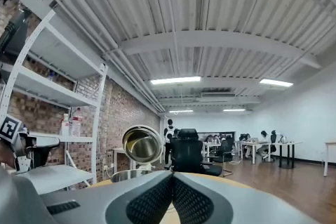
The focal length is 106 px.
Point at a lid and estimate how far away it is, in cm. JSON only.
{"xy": [140, 145], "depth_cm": 29.5}
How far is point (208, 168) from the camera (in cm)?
132.5
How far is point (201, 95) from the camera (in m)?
3.73
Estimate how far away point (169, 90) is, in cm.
390.9
